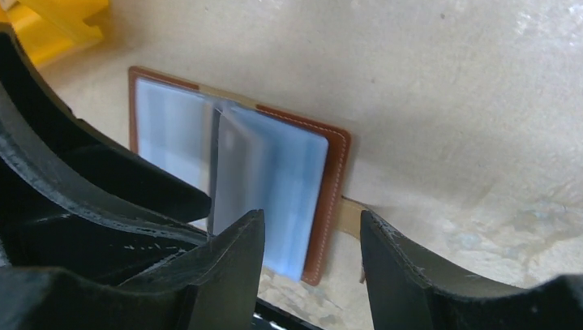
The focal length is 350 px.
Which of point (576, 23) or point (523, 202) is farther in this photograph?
point (523, 202)

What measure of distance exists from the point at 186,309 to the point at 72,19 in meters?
0.201

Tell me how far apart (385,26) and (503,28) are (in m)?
0.051

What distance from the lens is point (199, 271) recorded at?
81mm

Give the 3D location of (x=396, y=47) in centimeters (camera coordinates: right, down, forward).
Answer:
(5.0, -5.6, 16.2)

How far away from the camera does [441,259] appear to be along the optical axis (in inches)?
3.50

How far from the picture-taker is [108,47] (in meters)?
0.245

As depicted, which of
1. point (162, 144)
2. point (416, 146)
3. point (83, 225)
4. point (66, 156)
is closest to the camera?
point (83, 225)

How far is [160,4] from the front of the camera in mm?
215

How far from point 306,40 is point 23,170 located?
0.134 metres

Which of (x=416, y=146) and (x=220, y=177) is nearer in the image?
(x=416, y=146)

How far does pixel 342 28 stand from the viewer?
17.1 centimetres

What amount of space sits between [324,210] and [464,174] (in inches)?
3.04

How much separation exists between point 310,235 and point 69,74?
0.217 m

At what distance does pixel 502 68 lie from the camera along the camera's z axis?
0.145 m

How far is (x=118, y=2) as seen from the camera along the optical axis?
0.229 metres

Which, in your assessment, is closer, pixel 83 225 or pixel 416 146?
pixel 83 225

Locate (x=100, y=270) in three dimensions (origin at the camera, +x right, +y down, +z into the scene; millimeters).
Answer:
(-68, 38, 130)

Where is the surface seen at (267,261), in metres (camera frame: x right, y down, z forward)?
(-0.015, 0.063, 0.233)

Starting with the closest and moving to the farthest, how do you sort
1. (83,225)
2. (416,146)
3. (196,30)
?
(83,225) < (416,146) < (196,30)

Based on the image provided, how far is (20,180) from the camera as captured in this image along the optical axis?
100 millimetres

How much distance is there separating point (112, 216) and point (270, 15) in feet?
0.413

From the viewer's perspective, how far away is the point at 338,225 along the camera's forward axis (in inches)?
8.20
